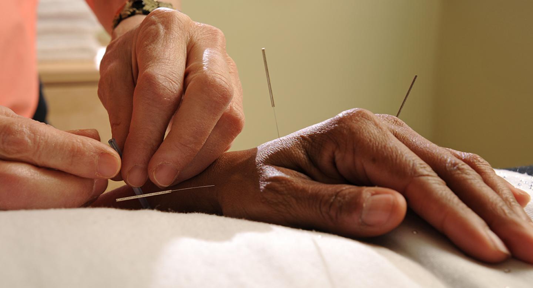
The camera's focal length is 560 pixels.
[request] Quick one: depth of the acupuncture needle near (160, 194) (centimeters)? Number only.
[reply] 27.7
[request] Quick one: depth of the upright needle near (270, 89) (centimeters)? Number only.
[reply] 32.0
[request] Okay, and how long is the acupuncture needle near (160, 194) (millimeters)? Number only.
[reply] 45
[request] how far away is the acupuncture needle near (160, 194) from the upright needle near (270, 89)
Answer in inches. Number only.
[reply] 3.5
